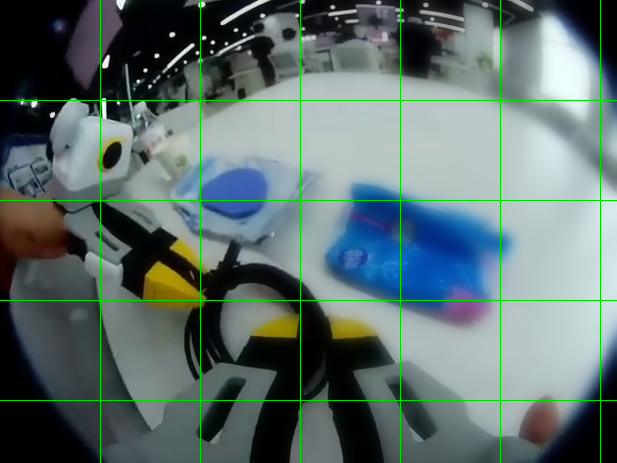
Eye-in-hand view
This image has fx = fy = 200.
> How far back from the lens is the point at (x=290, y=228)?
Depth: 19.3cm.
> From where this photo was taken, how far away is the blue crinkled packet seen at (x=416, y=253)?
That's 13.2cm.
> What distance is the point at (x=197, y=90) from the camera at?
332.1cm.
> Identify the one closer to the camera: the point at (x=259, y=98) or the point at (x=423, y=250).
The point at (x=423, y=250), I think.
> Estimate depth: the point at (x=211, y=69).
Roughly 320.3cm from the viewpoint.
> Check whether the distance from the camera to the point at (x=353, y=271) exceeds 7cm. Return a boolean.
true
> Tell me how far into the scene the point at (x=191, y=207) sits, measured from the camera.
I'd say 23.5cm.
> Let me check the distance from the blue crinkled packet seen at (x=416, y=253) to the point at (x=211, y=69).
Roughly 531.4cm.
